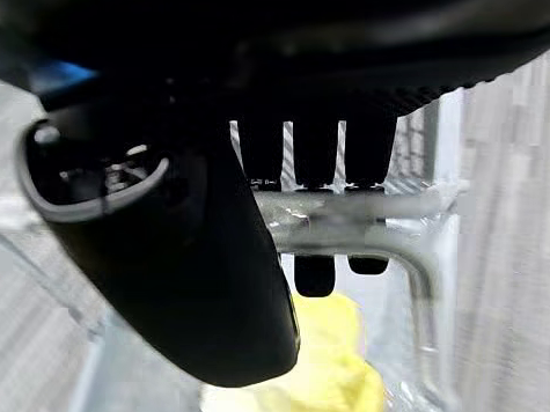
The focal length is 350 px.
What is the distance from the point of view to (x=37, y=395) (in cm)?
70.7

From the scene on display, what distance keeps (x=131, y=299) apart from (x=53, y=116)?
0.04 meters

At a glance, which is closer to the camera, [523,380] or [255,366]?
[255,366]

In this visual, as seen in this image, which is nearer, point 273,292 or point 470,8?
point 470,8

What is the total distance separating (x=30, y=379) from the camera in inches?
28.92

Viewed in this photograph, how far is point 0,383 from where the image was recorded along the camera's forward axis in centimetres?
74.5

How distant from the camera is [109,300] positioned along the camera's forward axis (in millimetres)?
69

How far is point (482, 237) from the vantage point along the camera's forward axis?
2.213 ft

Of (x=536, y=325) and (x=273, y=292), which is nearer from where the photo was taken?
(x=273, y=292)

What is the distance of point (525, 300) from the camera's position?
1.916 feet

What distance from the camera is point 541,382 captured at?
0.51m

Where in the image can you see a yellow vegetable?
[320, 390]

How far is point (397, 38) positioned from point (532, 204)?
821 millimetres

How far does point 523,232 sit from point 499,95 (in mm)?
428

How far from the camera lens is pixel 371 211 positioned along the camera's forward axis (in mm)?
100

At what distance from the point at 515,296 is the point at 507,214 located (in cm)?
18.2

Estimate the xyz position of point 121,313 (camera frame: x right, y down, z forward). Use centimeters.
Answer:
(-3.1, 2.2, 7.1)

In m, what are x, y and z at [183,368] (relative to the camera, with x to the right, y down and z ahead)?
(-0.022, 0.039, 0.081)
